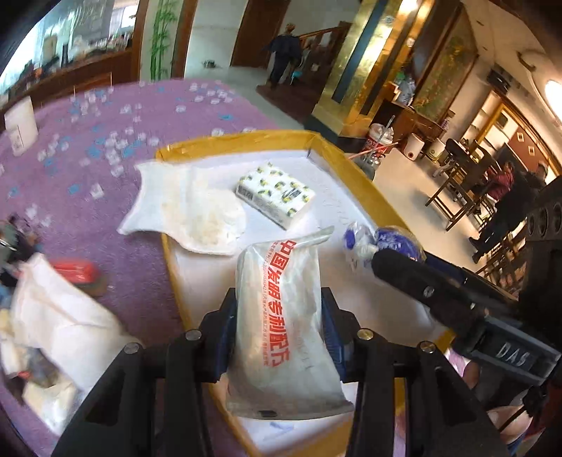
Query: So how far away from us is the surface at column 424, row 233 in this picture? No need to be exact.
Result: It's 174 cm away.
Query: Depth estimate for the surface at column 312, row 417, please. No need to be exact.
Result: I'd estimate 7 cm.
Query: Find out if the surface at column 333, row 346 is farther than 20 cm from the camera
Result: no
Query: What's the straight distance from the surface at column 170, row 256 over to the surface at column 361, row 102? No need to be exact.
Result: It's about 213 cm.
